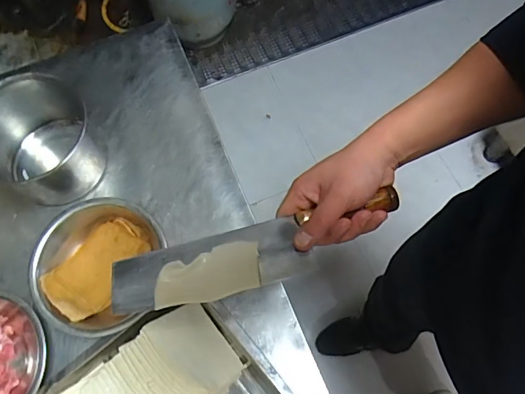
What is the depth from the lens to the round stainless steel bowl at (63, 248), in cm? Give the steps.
Opposite edges: (118, 201), (64, 332)
Physical span parallel to the image plane ~ 18.3 cm
Span in the image = sqrt((118 - 64)**2 + (332 - 201)**2) = 142 px
Focal length ~ 430 px
Distance = focal length * physical span / span in the image = 430 * 18.3 / 142 = 55.4 cm
